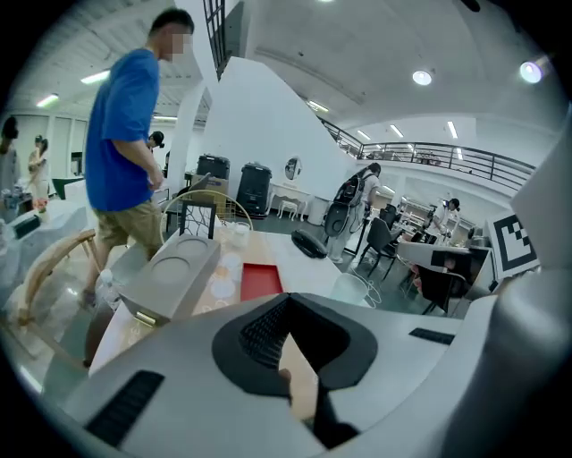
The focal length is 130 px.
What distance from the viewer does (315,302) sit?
0.282 feet

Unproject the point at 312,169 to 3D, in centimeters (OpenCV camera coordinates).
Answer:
(65.6, -154.7, 335.2)

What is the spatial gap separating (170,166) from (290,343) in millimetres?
2633

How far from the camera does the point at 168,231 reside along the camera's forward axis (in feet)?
4.705

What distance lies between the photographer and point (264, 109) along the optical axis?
2.338 metres

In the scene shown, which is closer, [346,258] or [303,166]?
[346,258]

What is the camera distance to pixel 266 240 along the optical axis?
57.0 centimetres

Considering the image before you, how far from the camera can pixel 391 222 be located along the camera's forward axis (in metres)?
2.431

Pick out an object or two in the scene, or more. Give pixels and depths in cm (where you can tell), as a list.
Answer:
- red tray (262,282): 34.3 cm
- cup (356,288)

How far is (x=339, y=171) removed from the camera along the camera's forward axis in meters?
3.615

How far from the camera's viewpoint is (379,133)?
3.801 meters

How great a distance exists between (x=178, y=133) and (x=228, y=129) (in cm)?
107.4

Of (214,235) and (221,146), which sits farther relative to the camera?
(221,146)

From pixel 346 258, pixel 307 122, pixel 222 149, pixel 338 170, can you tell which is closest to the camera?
pixel 346 258

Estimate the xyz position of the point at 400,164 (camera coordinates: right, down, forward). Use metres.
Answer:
(3.795, -2.148, 3.473)

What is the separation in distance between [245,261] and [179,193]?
1587 millimetres

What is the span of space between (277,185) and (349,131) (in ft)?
13.386

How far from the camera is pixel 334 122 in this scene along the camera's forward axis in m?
4.322
